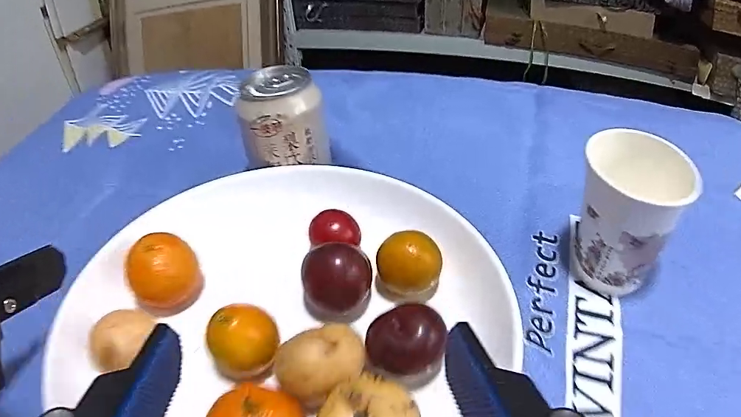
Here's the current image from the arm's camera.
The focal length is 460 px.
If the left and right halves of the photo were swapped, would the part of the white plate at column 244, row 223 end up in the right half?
Yes.
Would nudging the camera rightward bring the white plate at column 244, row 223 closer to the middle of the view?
No.
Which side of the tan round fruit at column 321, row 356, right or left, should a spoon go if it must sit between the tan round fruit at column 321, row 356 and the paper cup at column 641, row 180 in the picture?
Right.
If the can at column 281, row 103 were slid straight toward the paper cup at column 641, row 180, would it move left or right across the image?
Right.
